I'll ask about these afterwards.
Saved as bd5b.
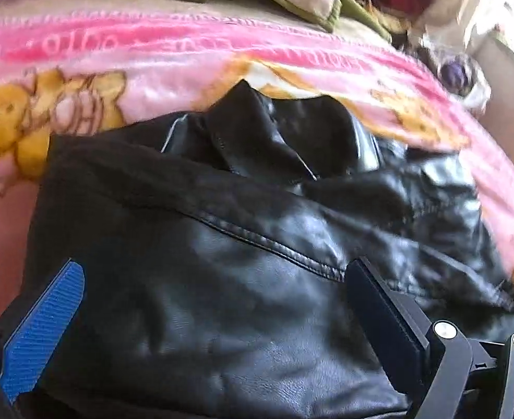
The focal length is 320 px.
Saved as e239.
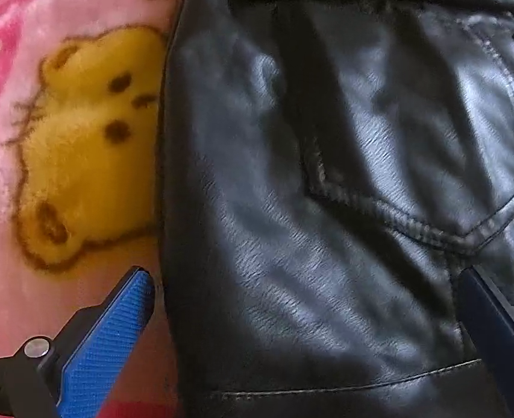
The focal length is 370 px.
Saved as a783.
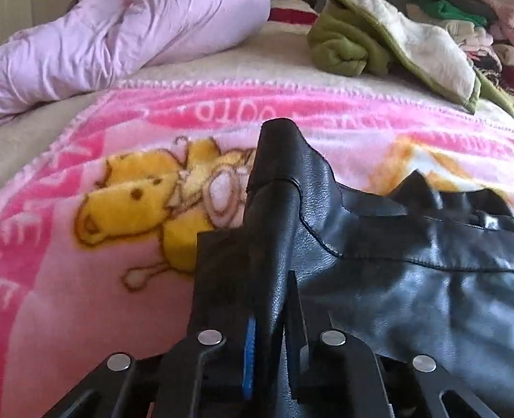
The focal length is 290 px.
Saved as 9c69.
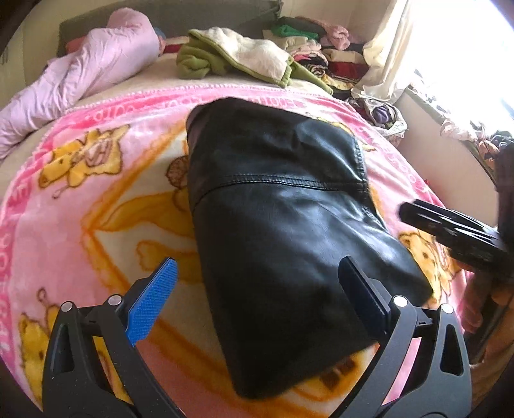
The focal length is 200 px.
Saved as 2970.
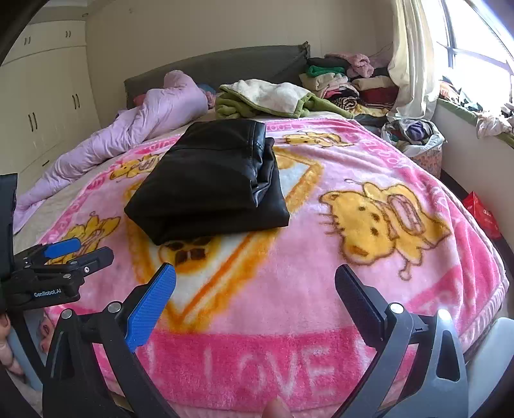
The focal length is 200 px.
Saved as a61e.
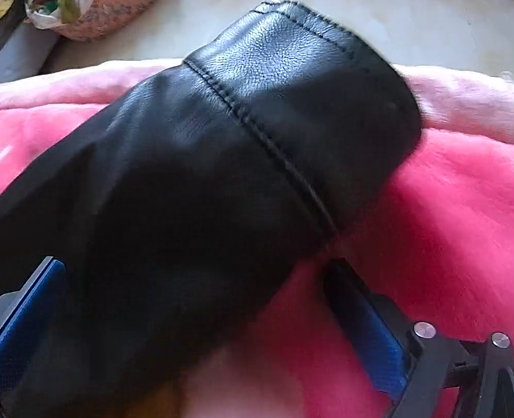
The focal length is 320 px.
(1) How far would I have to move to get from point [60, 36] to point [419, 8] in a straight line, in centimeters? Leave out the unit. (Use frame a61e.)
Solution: 145
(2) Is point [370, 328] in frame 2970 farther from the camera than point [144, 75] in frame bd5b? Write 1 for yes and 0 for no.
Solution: 0
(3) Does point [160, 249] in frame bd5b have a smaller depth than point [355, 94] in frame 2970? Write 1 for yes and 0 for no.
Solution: 1
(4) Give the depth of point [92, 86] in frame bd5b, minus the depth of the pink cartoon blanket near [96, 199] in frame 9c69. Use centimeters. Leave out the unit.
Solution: 9
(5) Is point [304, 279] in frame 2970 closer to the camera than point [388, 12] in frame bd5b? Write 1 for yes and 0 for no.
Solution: 1
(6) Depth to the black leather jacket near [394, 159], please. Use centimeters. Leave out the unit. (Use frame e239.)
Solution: 15
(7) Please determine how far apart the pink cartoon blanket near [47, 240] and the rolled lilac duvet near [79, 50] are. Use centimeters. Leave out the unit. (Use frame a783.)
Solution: 45
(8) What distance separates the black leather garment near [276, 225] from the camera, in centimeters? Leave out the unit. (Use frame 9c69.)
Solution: 14
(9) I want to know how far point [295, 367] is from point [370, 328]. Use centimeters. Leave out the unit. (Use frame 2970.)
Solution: 12
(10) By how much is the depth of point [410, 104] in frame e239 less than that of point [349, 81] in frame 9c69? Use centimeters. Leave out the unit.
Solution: 120
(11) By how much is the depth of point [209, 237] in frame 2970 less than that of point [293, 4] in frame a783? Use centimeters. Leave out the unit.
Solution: 100
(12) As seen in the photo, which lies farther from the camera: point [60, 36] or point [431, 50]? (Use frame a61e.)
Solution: point [60, 36]
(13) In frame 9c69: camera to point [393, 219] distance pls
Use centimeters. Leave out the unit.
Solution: 30
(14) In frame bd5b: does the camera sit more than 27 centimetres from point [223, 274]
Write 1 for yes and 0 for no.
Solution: 0
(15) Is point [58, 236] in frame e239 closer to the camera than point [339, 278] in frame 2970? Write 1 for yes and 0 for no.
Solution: 0
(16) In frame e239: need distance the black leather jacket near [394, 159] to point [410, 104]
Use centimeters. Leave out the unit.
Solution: 3
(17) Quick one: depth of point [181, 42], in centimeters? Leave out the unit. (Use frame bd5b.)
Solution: 43
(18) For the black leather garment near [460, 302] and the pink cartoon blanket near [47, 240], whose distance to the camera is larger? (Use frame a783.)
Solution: pink cartoon blanket
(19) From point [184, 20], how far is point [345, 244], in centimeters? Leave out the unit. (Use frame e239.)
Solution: 13
